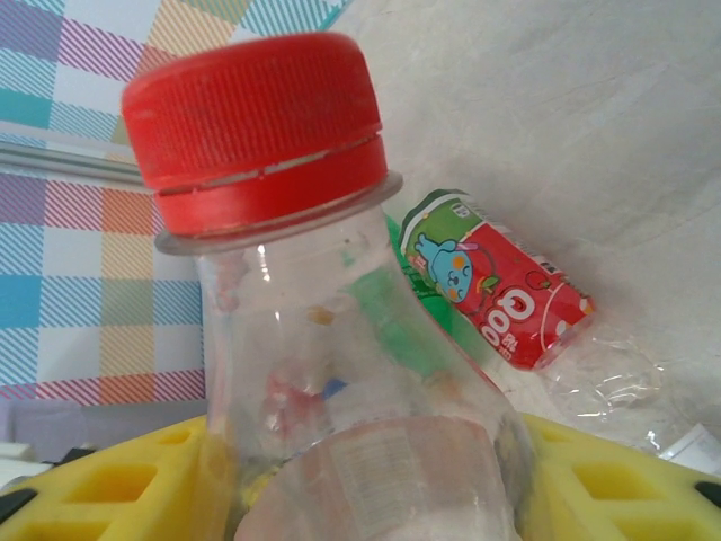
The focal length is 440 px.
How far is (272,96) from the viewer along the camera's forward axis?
0.06m

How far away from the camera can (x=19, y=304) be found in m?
0.70

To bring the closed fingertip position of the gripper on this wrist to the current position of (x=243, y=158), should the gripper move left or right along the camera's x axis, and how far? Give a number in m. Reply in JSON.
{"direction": "left", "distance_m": 0.017}

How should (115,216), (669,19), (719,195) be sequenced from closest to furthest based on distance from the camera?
(719,195)
(669,19)
(115,216)

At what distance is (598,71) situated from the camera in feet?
0.89

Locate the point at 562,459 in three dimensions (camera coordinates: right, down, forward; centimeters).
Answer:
(3.3, 3.0, 7.0)

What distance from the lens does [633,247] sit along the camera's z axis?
0.823 feet

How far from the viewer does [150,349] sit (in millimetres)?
803

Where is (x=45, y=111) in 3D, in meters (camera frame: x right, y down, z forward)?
(-0.467, -0.243, 0.661)

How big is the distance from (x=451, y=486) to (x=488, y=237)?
21.6 centimetres

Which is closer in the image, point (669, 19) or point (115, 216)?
point (669, 19)

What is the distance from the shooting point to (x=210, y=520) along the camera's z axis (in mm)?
68

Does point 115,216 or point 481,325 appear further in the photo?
point 115,216

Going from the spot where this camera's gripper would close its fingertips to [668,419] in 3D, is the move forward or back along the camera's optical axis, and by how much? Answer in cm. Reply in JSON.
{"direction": "forward", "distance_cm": 14.1}

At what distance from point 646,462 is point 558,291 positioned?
18.1 centimetres

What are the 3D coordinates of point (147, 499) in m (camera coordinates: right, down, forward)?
(-0.029, 0.032, 0.061)

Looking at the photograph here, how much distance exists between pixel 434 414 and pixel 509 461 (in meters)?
0.02

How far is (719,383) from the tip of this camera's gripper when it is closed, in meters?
0.22

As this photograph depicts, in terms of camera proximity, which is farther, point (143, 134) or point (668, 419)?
point (668, 419)

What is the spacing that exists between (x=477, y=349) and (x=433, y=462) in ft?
0.92

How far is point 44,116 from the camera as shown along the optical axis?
2.205 ft

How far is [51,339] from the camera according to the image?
2.350 ft

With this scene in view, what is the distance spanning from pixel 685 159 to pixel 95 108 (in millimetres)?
742

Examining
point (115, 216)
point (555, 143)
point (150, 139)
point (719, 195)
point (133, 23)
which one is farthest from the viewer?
point (115, 216)

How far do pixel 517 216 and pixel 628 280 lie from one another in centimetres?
8.4

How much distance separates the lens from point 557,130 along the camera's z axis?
0.29 m

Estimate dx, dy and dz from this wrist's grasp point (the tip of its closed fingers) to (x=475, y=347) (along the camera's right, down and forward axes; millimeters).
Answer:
(90, 22, 241)
